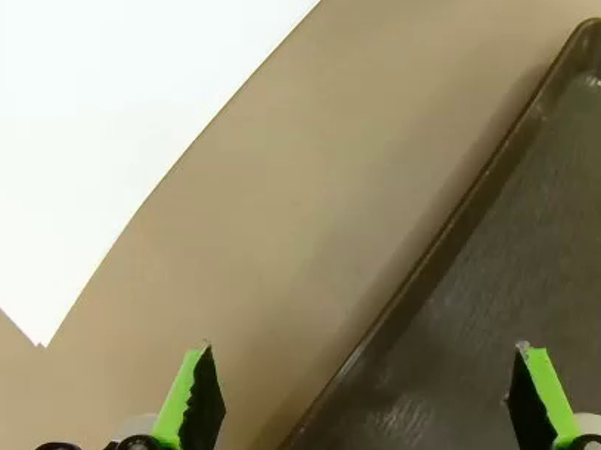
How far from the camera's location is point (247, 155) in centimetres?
25.9

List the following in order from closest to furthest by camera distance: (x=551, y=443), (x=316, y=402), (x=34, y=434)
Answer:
(x=551, y=443)
(x=316, y=402)
(x=34, y=434)

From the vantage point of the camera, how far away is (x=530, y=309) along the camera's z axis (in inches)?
9.77

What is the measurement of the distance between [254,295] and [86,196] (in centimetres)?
9.8

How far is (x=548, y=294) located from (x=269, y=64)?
18.6 cm

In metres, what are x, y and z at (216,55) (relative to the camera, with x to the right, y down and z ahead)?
(-0.045, -0.087, 0.265)

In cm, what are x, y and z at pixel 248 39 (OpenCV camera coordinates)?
(-2.8, -9.6, 26.7)

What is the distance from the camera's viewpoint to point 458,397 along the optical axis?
242 mm

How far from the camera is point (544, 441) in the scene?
0.326 feet

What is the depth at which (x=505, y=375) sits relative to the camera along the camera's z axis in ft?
0.799

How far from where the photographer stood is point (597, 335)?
24.7 cm

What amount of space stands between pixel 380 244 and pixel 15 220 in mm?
187

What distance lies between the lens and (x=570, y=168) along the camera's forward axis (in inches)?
10.19

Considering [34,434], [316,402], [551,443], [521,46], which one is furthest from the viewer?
[521,46]

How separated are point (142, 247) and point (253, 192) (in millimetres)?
60

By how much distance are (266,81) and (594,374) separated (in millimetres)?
230

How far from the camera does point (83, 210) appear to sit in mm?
253

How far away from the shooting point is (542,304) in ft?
0.816

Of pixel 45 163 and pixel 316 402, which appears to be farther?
pixel 45 163

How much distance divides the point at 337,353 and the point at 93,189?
0.144 m

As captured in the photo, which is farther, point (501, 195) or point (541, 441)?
point (501, 195)

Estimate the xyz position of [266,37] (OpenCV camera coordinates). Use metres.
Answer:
(-0.019, -0.097, 0.267)

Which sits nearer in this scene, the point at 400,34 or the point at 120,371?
the point at 120,371
